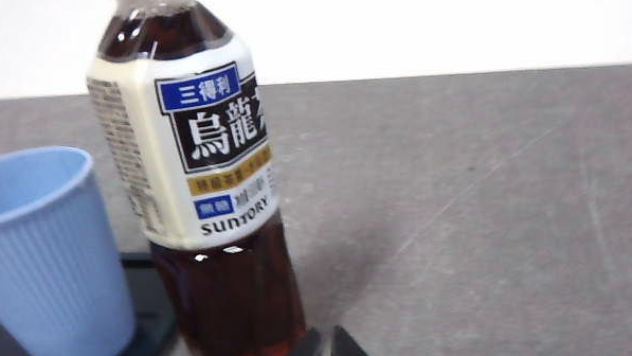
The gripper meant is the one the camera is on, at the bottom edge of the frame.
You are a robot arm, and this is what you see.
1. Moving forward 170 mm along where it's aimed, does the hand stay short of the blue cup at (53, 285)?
no
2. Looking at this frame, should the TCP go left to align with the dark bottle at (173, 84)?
yes
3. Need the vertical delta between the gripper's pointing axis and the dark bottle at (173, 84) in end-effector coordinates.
up 59 mm
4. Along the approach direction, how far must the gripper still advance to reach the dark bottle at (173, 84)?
around 60 mm
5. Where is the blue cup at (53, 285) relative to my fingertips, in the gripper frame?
left 132 mm, then down 38 mm, then forward 103 mm
